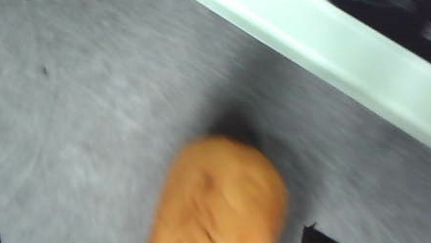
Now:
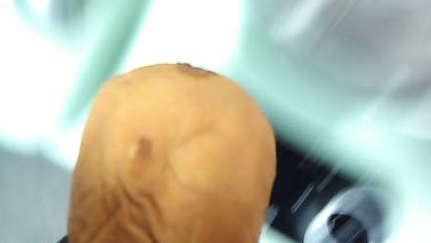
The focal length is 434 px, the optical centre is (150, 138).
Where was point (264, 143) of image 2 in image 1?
moved
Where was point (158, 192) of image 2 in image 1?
moved
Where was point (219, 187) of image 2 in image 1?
moved
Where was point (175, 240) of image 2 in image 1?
moved
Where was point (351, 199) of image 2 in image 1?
out of view
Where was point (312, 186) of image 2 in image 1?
out of view
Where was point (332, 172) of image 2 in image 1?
out of view
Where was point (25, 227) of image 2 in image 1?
[89, 117]
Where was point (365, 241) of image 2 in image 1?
out of view
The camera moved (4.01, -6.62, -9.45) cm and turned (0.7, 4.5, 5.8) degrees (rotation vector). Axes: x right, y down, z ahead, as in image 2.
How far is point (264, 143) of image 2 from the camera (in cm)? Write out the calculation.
In image 1: it moved, so can't triangulate
Estimated depth ≈ 9.8 cm
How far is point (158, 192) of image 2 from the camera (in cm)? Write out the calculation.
In image 1: it moved, so can't triangulate
Estimated depth ≈ 8.9 cm
